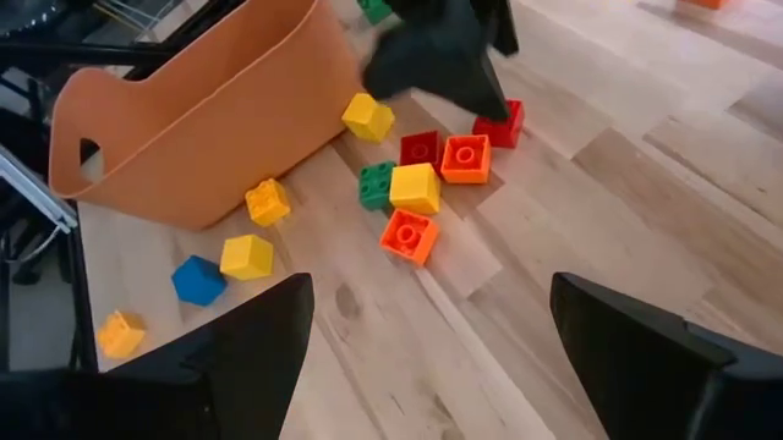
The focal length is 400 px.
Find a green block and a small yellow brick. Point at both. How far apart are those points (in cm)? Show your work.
Green block: pixel (376, 172), depth ≈ 32.7 cm
Small yellow brick: pixel (248, 251), depth ≈ 33.1 cm
Gap in the image plane ≈ 12.5 cm
Depth gap = 33.1 - 32.7 = 0.4 cm
Straight-line distance = √(gap in the image plane² + depth gap²) = √(12.5² + 0.4²) = 12.5 cm
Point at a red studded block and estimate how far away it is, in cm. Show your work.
Position in the image: (507, 138)
Edges: (477, 117), (521, 126)
Span in pixels = √((521 - 477)² + (126 - 117)²) = 45 px
Real span ≈ 3.5 cm
Distance from the camera = focal length × real span / span in pixels = 400 × 3.5 / 45 = 31.1 cm
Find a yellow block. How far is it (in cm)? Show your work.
Position in the image: (368, 116)
Edges: (349, 106), (387, 130)
Span in pixels = √((387 - 349)² + (130 - 106)²) = 45 px
Real span ≈ 4.0 cm
Distance from the camera = focal length × real span / span in pixels = 400 × 4.0 / 45 = 35.6 cm
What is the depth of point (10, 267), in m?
2.104
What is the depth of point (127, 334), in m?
0.368
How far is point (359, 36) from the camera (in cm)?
43.9
